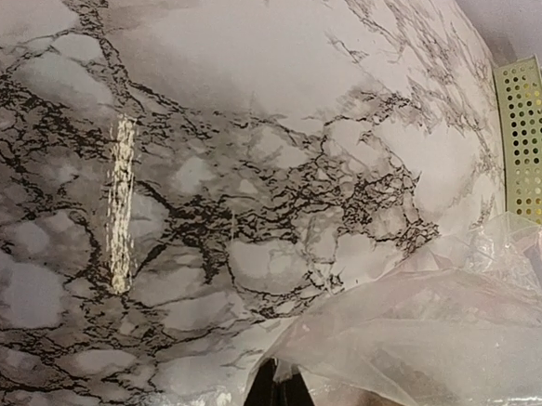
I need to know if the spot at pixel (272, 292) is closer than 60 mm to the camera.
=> No.
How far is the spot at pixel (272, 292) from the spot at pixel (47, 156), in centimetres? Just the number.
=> 9.8
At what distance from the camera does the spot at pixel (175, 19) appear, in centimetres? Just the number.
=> 10.4
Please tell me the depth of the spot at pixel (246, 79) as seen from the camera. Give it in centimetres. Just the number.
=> 12.2
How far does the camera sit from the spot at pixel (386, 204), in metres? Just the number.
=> 0.176
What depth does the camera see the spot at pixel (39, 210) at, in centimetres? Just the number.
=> 7.7
